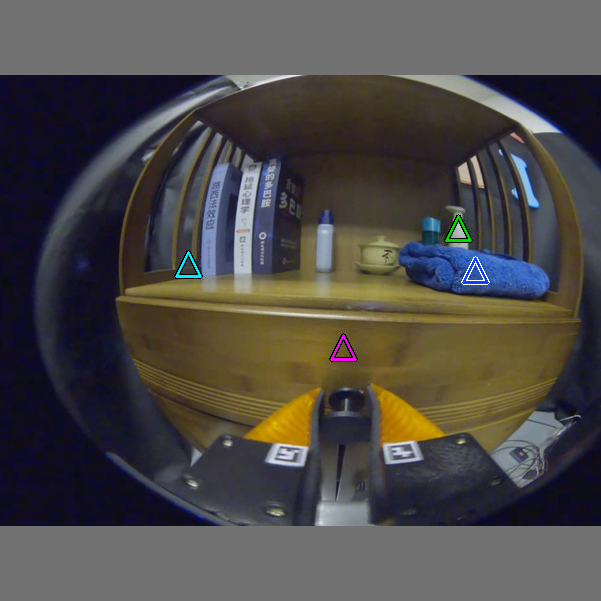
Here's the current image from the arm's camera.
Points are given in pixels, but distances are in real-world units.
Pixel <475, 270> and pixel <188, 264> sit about 0.412 metres from each other.
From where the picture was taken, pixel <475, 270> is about 0.146 metres away.
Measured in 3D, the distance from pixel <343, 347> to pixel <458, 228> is 0.406 metres.
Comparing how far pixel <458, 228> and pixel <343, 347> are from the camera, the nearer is pixel <343, 347>.
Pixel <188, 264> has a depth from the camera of 0.335 metres.
